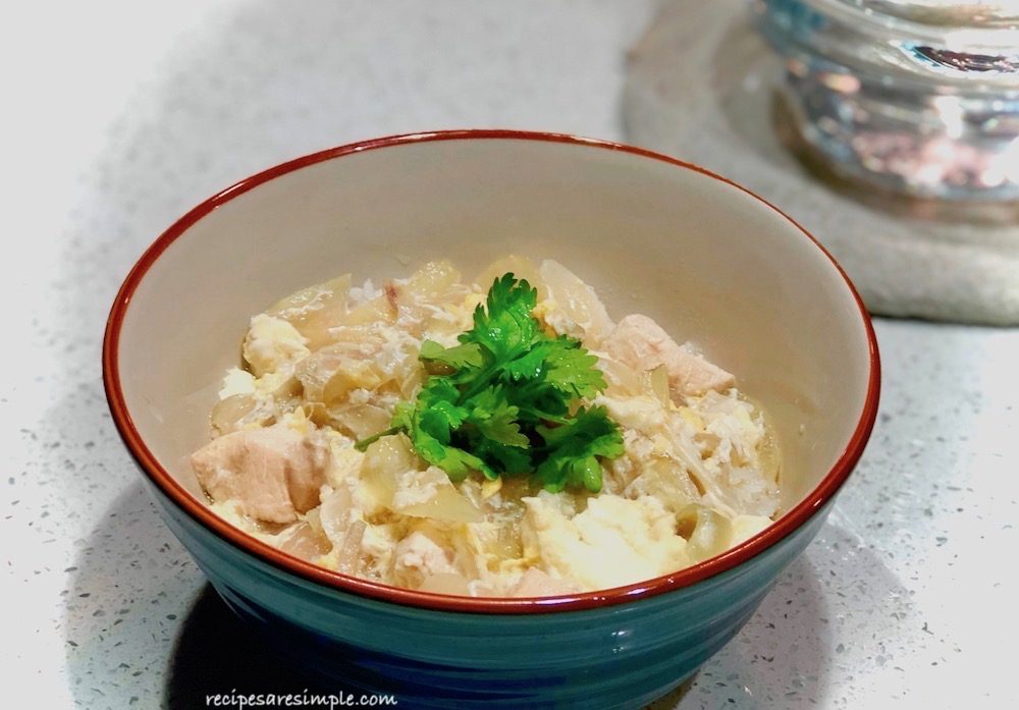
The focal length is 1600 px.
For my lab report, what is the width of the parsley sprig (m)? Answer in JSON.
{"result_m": 0.039}
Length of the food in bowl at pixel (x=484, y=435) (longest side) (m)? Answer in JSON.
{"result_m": 0.116}
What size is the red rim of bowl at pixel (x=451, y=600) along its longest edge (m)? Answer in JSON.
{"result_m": 0.131}
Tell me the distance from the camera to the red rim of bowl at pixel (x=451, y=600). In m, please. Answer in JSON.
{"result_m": 0.262}
